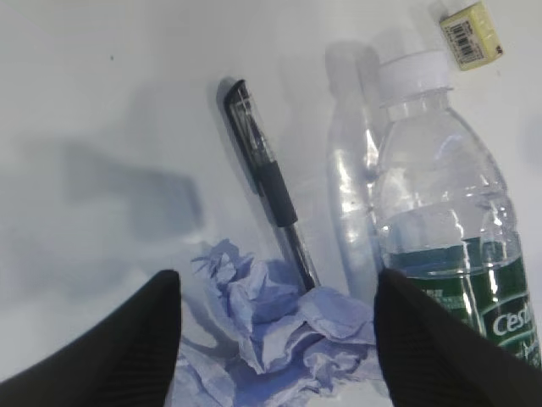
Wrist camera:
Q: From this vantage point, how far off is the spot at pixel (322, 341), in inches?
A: Looks like 6.6 inches.
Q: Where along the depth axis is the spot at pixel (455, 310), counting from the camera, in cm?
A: About 17.5 centimeters from the camera.
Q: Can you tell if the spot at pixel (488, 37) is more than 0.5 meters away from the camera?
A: no
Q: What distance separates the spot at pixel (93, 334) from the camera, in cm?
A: 8.4 centimeters from the camera.
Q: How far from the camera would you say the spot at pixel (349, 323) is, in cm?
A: 16.9 centimeters.
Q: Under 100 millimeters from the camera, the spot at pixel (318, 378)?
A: no
